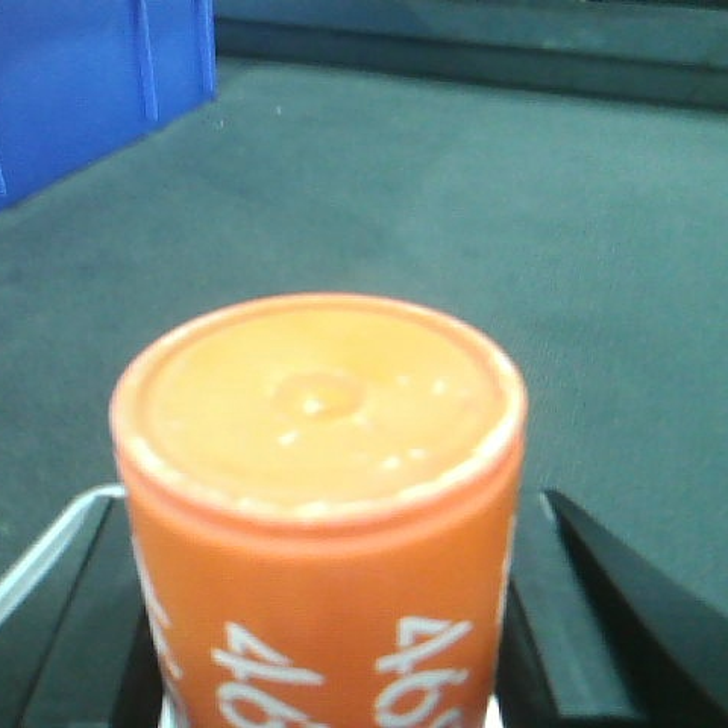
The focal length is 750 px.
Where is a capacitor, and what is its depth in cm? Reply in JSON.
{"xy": [320, 502], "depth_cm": 6.4}
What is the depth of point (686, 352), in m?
0.40
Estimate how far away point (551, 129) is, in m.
0.70
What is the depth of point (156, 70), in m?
0.66
